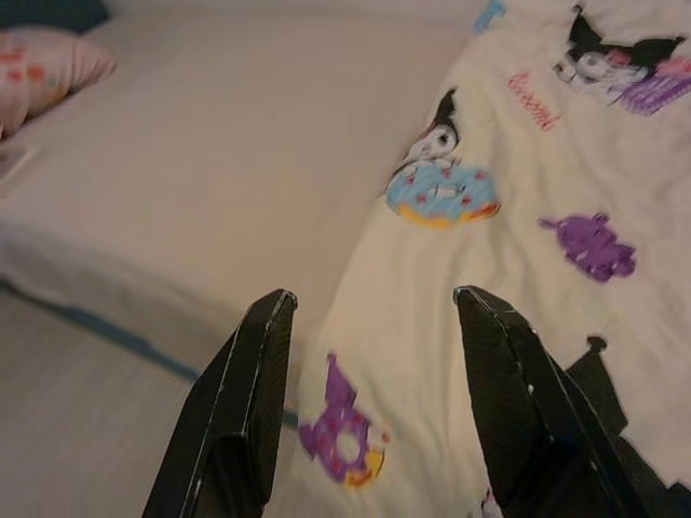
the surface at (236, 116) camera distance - 33.7 in.
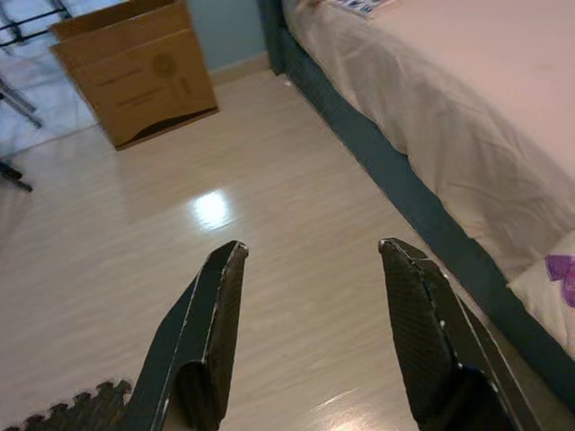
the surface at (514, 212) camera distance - 25.0 in.
